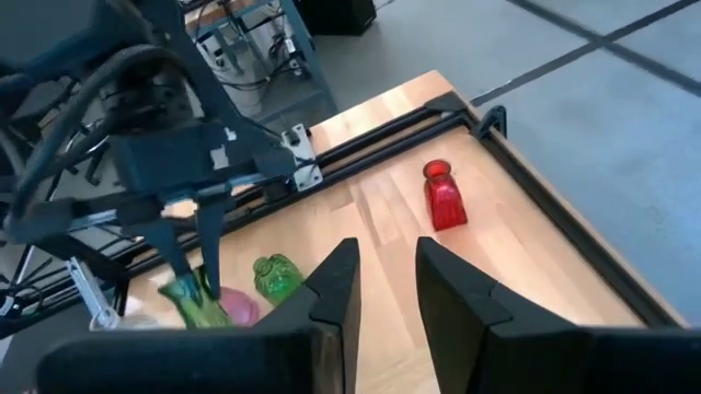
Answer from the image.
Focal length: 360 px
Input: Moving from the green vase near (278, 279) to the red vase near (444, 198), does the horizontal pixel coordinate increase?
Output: yes
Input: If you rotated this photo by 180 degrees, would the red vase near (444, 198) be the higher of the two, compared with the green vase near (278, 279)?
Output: no
